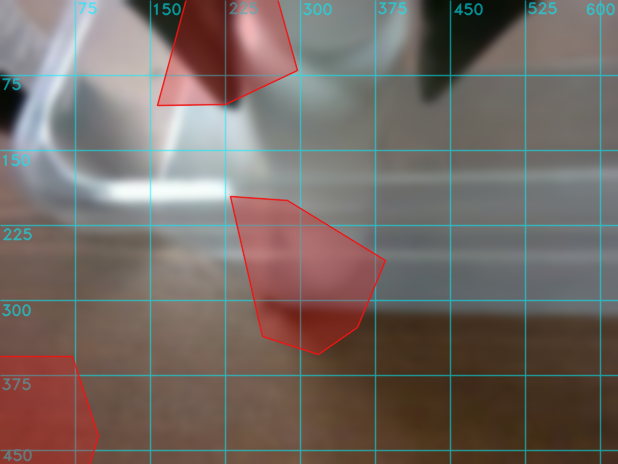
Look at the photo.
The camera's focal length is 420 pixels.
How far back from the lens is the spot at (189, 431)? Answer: about 14.9 cm
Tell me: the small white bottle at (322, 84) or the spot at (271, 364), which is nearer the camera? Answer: the small white bottle at (322, 84)
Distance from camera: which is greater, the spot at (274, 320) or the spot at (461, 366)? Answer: the spot at (274, 320)
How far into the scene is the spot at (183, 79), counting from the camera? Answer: about 22.3 cm
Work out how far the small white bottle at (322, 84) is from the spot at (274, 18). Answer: about 1.3 cm
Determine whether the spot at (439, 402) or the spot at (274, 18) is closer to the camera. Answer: the spot at (274, 18)
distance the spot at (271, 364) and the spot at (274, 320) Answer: about 1.6 cm
